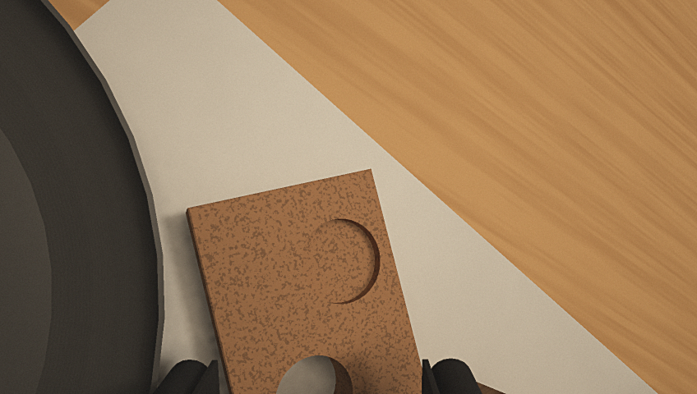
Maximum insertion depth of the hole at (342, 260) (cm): 0.5
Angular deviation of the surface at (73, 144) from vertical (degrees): 66
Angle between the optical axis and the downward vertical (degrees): 24
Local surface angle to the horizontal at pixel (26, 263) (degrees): 0
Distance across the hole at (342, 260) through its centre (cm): 3.1
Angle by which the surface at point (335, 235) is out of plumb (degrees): 90
